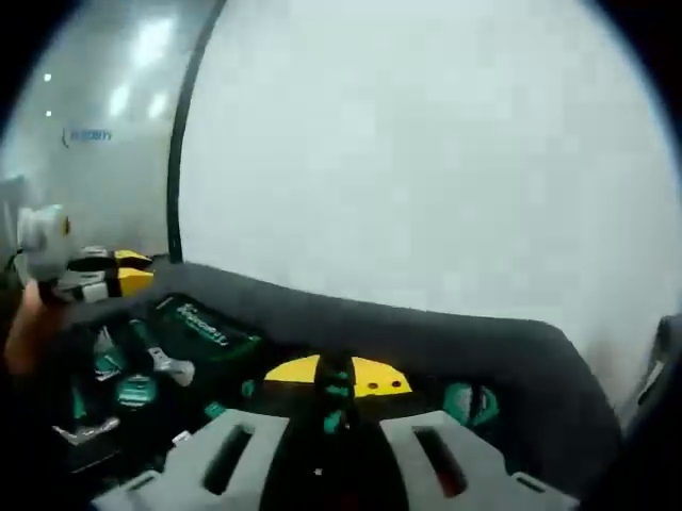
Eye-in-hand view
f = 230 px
lens-to-spot at (190, 213) distance: 71.8 centimetres
the spot at (339, 181) distance from the open toolbox near (448, 330): 35.5 centimetres
the open toolbox near (448, 330) camera distance: 32.3 centimetres
